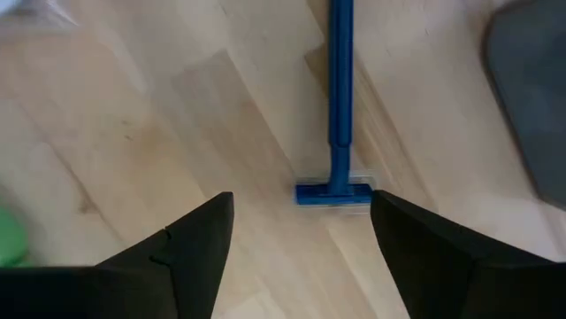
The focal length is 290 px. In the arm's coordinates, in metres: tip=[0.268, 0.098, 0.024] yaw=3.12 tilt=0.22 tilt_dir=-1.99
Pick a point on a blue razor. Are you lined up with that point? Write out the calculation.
Blue razor: pixel (339, 105)
Spot straight below the gripper: (296, 185)
Error right in the picture ≈ 0.018 m
Error up in the picture ≈ 0.038 m
Picture right, in the arm's axes = (cos(yaw), sin(yaw)) = (cos(3.12), sin(3.12)) = (-1.000, 0.022)
Picture up, in the arm's axes = (-sin(yaw), cos(yaw)) = (-0.022, -1.000)
Move = error right · picture right + error up · picture up = 0.018 · (-1.000, 0.022) + 0.038 · (-0.022, -1.000) = (-0.019, -0.038) m
Goal = tip + move = (0.268, 0.098) + (-0.019, -0.038) = (0.249, 0.060) m
Distance to move = √((-0.019)² + (-0.038)²) = 0.042 m
Lined up (within 0.02 m)? 0.042 ≥ 0.02, so no
